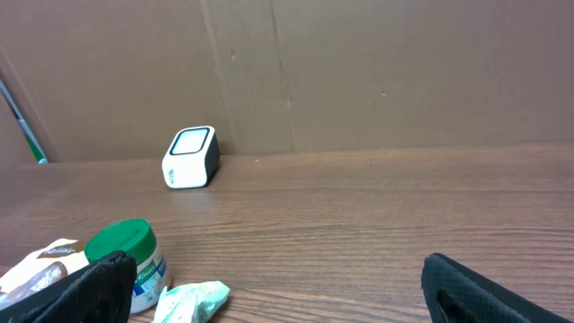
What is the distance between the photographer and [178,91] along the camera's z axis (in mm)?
685

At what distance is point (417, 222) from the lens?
38.9cm

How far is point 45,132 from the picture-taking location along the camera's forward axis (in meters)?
0.908

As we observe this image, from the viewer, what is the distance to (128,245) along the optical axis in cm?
29.6

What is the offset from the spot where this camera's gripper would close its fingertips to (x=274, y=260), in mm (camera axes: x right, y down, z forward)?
(-12, 91, 269)

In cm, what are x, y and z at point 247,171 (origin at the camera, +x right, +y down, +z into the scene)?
(-7.8, 2.4, 61.0)

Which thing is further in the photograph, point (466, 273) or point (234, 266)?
point (234, 266)

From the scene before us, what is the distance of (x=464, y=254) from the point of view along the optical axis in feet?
1.073

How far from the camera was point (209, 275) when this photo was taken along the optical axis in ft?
1.170

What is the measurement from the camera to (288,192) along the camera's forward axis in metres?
0.511

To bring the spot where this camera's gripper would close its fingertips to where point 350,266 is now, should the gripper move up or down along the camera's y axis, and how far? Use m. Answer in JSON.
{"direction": "down", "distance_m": 0.089}

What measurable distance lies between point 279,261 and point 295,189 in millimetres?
172

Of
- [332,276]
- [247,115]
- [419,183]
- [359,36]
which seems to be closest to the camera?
[332,276]

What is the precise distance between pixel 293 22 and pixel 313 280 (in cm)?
45.6

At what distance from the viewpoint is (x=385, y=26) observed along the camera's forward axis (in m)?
0.515

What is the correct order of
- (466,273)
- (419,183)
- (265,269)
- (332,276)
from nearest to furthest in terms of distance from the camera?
(466,273)
(332,276)
(265,269)
(419,183)

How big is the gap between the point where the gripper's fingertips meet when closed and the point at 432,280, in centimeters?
4.6

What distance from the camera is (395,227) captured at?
1.268ft

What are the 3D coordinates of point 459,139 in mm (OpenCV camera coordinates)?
(346, -41, 571)

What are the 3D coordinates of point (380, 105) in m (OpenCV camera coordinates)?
(0.192, -0.110, 0.580)

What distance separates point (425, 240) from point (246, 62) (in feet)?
1.537

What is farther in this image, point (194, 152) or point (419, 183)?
point (194, 152)

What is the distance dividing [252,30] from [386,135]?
344 mm

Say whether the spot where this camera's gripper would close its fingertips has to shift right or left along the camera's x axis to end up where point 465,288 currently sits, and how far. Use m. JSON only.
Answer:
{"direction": "right", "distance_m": 0.046}

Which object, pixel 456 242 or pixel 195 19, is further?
pixel 195 19

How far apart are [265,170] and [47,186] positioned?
0.550 metres

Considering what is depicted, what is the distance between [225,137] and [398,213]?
44.4 cm
